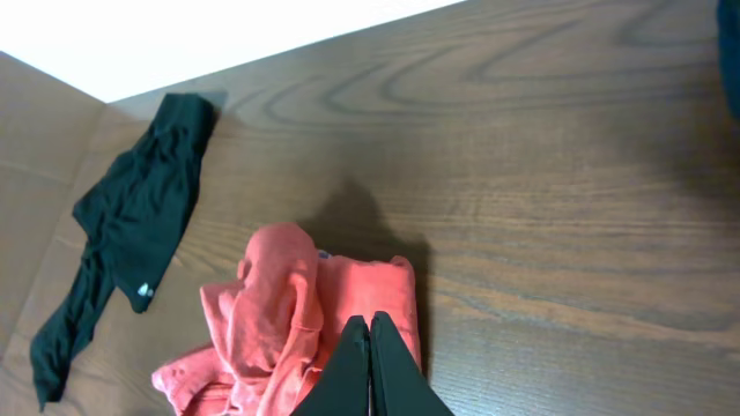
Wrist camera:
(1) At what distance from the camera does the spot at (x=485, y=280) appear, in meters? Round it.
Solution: 0.32 m
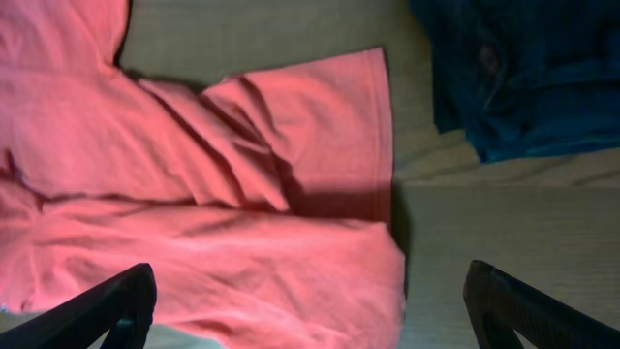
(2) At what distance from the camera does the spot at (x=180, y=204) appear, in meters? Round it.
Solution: 0.36 m
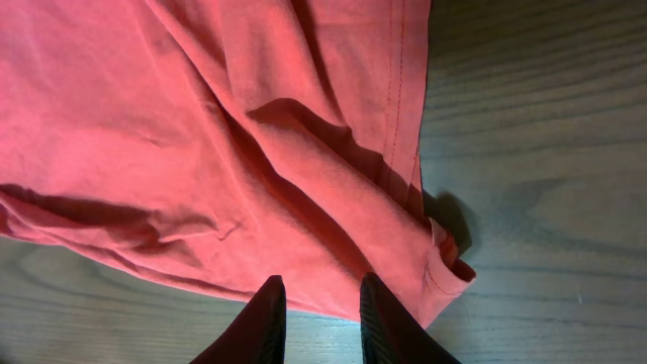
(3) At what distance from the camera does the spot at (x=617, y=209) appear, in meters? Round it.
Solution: 0.17 m
